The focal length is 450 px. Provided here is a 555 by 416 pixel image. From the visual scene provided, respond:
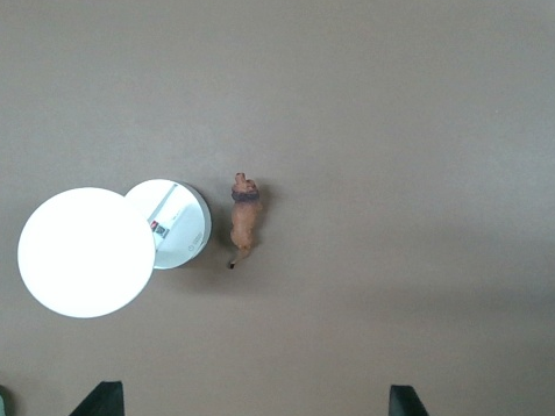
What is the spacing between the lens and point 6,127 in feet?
2.08

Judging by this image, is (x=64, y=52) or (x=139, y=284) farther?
(x=64, y=52)

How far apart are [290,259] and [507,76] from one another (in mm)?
366

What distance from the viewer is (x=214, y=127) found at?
611 mm

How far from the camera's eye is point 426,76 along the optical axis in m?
0.59

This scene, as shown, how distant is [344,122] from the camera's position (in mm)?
597

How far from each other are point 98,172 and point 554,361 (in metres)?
0.67

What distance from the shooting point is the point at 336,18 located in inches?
23.40

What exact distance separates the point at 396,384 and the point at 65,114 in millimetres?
584

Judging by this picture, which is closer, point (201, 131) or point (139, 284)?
point (139, 284)

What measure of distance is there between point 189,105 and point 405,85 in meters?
0.28

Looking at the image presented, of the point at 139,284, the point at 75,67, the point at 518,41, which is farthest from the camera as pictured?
the point at 75,67

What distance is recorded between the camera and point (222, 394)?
0.62m

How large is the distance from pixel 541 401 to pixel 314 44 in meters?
0.57

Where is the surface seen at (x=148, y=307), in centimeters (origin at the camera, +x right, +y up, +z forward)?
(-18.1, -14.0, 62.6)

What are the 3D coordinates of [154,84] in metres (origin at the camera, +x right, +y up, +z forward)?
(-0.164, 0.164, 0.615)

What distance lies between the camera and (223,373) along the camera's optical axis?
62.0 centimetres

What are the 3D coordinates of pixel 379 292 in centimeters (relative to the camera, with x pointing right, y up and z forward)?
(13.8, -11.4, 60.0)

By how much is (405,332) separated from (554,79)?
0.38 metres

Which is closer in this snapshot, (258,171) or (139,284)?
(139,284)

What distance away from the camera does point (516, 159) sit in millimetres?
582

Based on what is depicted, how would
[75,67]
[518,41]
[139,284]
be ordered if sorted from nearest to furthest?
1. [139,284]
2. [518,41]
3. [75,67]

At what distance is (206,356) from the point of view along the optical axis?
622 mm
